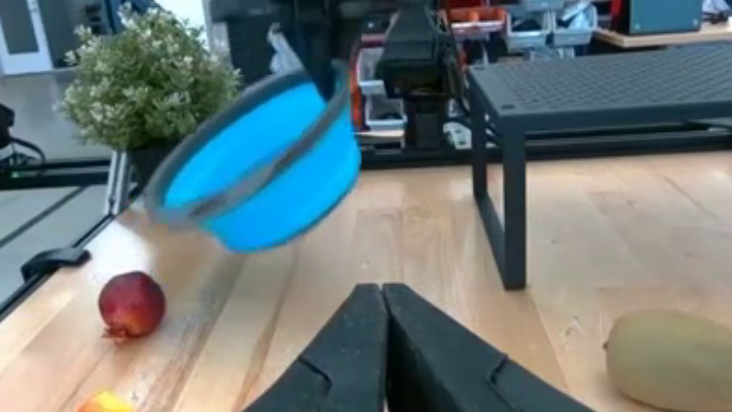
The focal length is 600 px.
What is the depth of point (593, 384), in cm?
34.7
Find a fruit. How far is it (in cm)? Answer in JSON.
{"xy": [682, 366], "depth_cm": 30.8}
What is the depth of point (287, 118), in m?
0.544
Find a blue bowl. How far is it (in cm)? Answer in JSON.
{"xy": [276, 109], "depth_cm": 55.0}
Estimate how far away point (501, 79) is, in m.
0.522
